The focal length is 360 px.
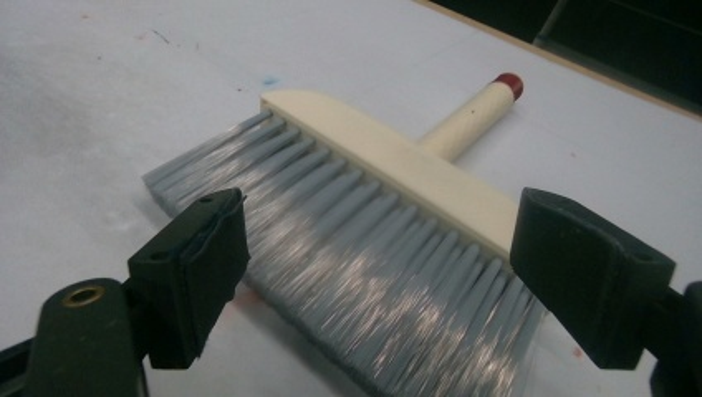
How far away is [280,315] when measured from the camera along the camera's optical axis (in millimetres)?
125

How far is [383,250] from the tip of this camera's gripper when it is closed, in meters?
0.029

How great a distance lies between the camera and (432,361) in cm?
11.4

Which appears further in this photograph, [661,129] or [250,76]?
[661,129]

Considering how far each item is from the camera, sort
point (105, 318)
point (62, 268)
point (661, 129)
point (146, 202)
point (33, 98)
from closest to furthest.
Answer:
1. point (105, 318)
2. point (62, 268)
3. point (146, 202)
4. point (33, 98)
5. point (661, 129)

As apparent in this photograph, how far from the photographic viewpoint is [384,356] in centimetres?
11.3

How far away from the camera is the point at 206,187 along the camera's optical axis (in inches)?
5.63

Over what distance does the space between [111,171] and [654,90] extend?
168.3 centimetres

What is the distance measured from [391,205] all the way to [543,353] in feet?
0.277

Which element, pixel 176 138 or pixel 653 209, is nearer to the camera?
pixel 176 138

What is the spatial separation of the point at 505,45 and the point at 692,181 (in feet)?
0.677

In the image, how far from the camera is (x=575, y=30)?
1.355 meters

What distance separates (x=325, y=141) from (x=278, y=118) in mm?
29

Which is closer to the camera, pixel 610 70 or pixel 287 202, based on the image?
pixel 287 202

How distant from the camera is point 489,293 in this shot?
0.434ft

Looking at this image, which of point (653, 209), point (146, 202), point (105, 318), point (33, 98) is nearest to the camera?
point (105, 318)

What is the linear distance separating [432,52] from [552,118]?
0.382ft

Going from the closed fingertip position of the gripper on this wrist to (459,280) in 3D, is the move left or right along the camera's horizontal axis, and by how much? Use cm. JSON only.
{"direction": "right", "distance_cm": 3.2}

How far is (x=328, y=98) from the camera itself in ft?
0.618

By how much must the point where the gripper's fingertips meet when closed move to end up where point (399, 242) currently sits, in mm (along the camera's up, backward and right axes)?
(-11, -29, 11)

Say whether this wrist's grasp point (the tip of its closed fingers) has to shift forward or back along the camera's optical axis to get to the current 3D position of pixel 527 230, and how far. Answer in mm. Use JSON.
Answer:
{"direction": "back", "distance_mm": 23}

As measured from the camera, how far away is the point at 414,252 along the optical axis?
14.0 centimetres

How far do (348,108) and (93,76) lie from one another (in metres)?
0.146

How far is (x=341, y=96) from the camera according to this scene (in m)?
0.237

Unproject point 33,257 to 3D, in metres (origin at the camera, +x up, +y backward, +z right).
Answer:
(-0.021, -0.127, -0.112)

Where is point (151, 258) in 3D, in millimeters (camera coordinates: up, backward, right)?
(-11, -64, -35)

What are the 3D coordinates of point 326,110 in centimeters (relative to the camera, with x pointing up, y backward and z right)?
(4.4, -18.0, -1.2)
